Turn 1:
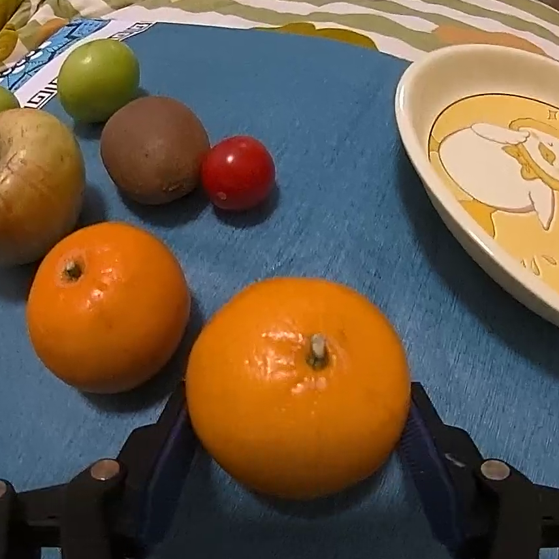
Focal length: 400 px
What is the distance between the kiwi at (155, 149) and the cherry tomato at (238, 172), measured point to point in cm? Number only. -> 4
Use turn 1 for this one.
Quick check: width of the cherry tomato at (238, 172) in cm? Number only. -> 3
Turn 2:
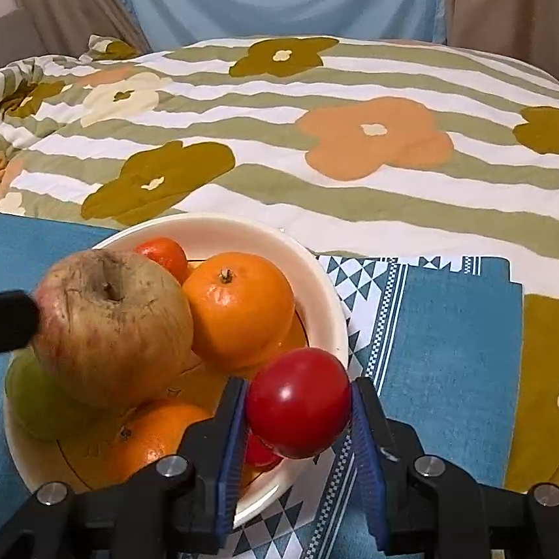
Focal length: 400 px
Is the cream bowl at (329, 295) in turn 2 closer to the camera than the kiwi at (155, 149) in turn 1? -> no
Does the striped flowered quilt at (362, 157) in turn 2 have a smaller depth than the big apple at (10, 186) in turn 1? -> no
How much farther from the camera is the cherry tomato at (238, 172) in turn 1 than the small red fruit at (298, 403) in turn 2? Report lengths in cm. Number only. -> 5
